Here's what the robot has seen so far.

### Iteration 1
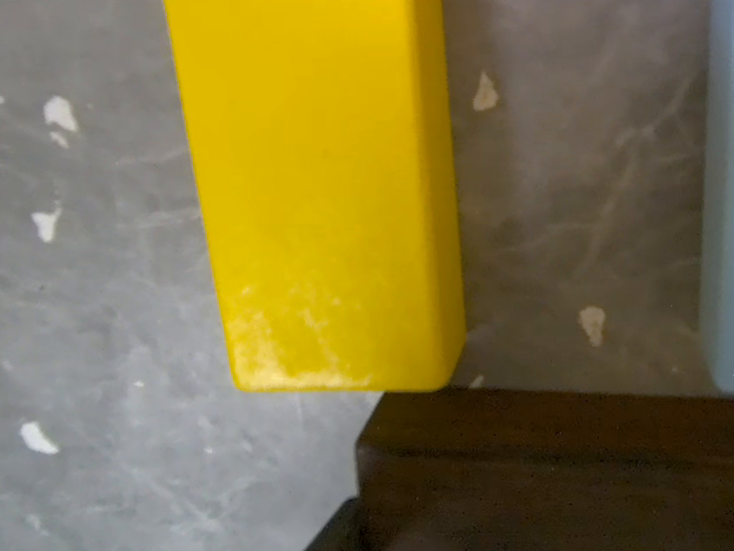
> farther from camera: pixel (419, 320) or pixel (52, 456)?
That would be pixel (52, 456).
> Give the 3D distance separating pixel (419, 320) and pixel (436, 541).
Best guess: 3.1cm.

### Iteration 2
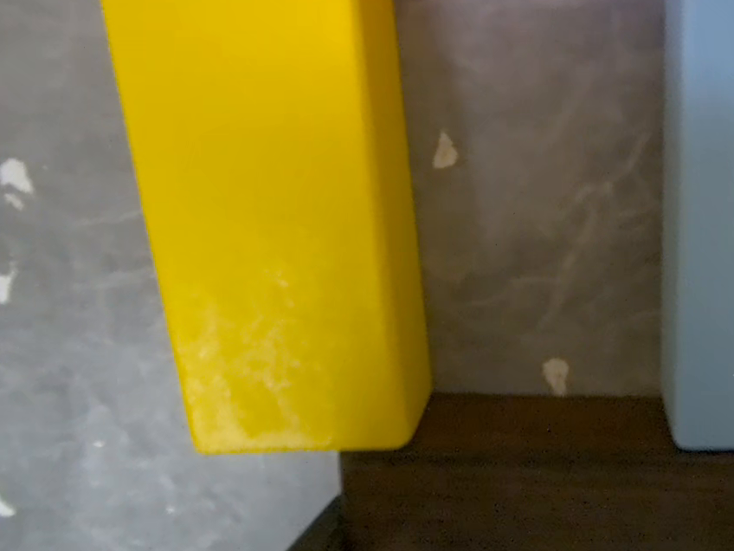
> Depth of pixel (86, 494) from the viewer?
Its depth is about 12.5cm.
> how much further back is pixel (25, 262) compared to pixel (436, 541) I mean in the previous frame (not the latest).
Roughly 2.7cm farther from the camera.
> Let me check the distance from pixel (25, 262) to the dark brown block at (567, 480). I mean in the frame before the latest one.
approx 9.2cm
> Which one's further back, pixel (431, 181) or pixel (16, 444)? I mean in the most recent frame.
It would be pixel (16, 444).
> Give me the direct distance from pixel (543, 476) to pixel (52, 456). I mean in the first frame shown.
Around 9.0cm, point to point.
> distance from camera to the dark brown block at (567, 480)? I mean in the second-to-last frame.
7.9cm.
